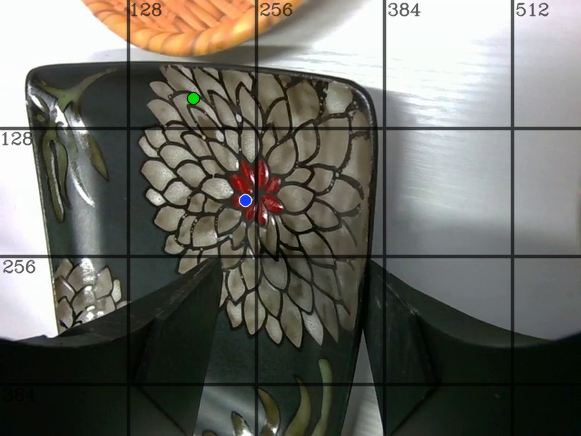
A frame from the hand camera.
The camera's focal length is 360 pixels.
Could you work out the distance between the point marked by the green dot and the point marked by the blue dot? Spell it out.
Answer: Five centimetres
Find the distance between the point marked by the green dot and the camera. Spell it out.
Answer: Fifteen centimetres
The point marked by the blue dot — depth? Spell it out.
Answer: Sixteen centimetres
